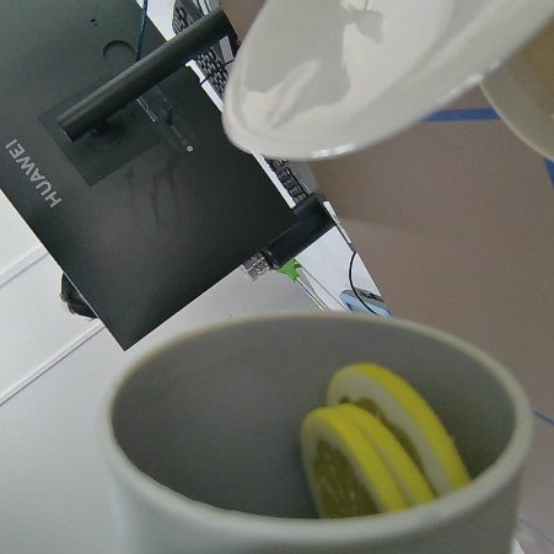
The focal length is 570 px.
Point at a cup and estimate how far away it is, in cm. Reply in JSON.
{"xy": [202, 430], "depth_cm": 14.1}
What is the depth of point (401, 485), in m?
0.11
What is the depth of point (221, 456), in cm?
14.4
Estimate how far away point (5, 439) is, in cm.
260.3
